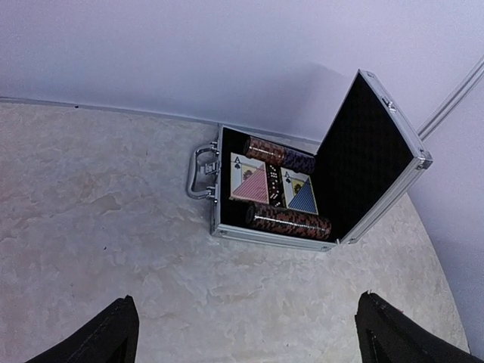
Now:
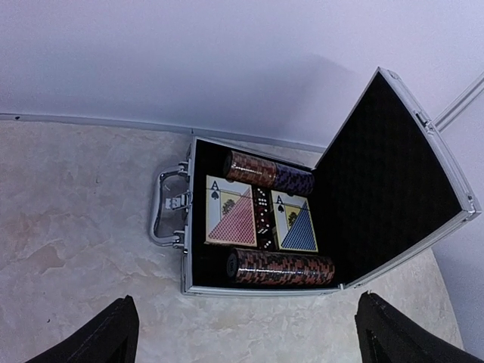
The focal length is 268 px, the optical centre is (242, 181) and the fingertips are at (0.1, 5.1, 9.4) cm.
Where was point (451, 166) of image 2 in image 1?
[407, 131]
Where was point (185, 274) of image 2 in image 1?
[214, 218]
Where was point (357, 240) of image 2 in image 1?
[348, 201]
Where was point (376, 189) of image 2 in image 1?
[360, 160]
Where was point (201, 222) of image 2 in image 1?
[227, 184]
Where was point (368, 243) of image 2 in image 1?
[356, 201]
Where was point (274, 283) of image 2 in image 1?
[282, 231]
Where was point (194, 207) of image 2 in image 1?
[222, 173]
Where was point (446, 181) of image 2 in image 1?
[404, 142]
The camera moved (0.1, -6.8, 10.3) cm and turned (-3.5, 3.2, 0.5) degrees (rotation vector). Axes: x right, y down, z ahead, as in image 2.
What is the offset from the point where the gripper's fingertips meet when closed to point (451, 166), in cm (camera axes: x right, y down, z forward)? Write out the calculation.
In image 1: (407, 131)
Lens distortion: too large to triangulate
Depth ≈ 18.6 cm
Right of the camera ≈ 18.4 cm
Down from the camera ≈ -1.3 cm
From the fingertips = (right, down, depth) − fingertips = (18.4, -1.3, 18.6) − (0.1, 5.1, 9.4) = (18.3, -6.4, 9.2) cm
Between the fingers? no
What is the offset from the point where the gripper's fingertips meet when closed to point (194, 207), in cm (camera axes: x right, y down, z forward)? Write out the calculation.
In image 1: (222, 173)
Lens distortion: small
With the camera's turn undone = (222, 173) rotated by (3.5, -3.2, -0.5) degrees = (207, 157)
Disparity in y = 157 − 207 = -50 px
Pixels from centre = 157 − 181 = -24 px
Depth = (focal length × move down − pixels from centre × move ahead) / disparity = (268 × (-6.8) − (-24) × 10.3) / (-50) = (-1822.4 − (-247.2)) / (-50) = -1575.2 / (-50) = 31.5 cm
Right of the camera = (x − centre x) × depth / focal length = (194 − 242) × 31.5 / 268 = -5.6 cm
Down from the camera = (y − centre y) × depth / focal length = (207 − 181) × 31.5 / 268 = 3.1 cm
From the fingertips = (right, down, depth) − fingertips = (-5.6, 3.1, 31.5) − (0.1, 5.1, 9.4) = (-5.7, -2.0, 22.1) cm
Between the fingers? no
